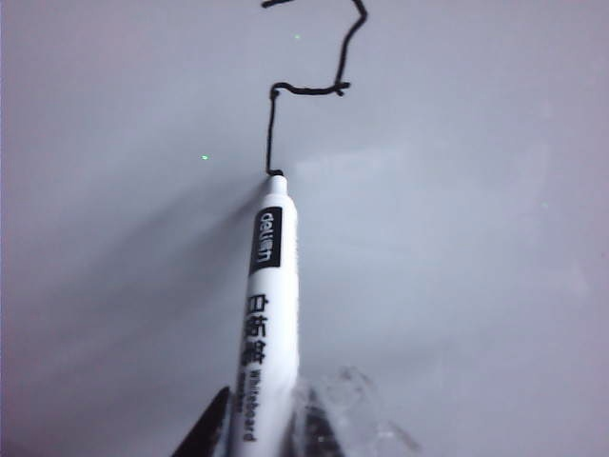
### whether the point at x=445, y=190 is farther from the viewer than the white-barrelled marker pen near x=266, y=314
1. No
2. Yes
2. Yes

### whether the point at x=435, y=403 is farther from the viewer than the point at x=540, y=219
1. Yes
2. No
1. Yes

### Please estimate how far the white-barrelled marker pen near x=266, y=314 lies from the point at x=445, y=190.
1. 10.8 cm
2. 7.7 cm
3. 15.3 cm
4. 21.5 cm
2. 7.7 cm

